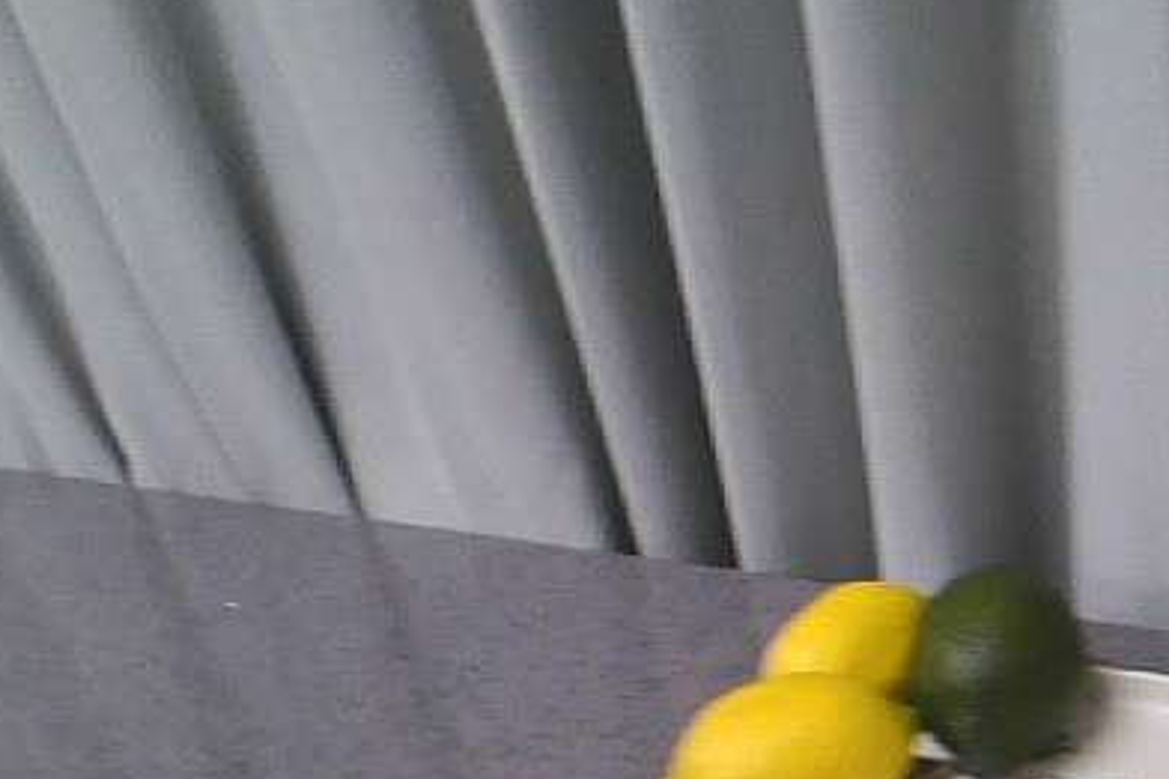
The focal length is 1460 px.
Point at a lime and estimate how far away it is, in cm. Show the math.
Pixel: (1000, 676)
Endpoints: (957, 578), (1034, 755)
Apparent span = sqrt((1034 - 957)^2 + (755 - 578)^2) = 193 px
Actual span: about 7.1 cm
Depth = focal length * actual span / apparent span = 1460 * 7.1 / 193 = 53.7 cm
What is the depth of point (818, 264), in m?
0.661
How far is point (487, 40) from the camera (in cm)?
63.7
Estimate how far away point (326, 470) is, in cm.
87.3
